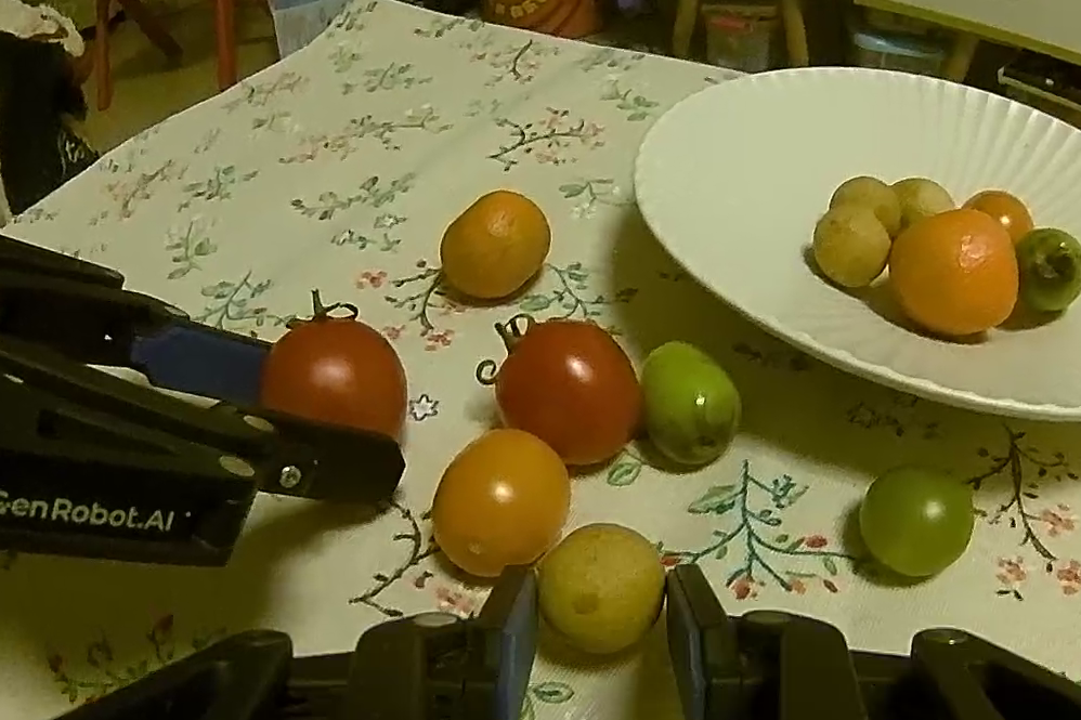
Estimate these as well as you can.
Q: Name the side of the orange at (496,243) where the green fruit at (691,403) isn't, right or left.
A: left
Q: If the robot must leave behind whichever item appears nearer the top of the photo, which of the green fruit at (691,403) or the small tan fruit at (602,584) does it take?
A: the small tan fruit
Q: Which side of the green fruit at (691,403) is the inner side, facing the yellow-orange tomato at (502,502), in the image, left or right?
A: left
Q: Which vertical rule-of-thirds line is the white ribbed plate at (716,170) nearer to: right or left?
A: right
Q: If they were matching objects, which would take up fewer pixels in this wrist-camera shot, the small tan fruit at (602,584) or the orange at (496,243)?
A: the orange
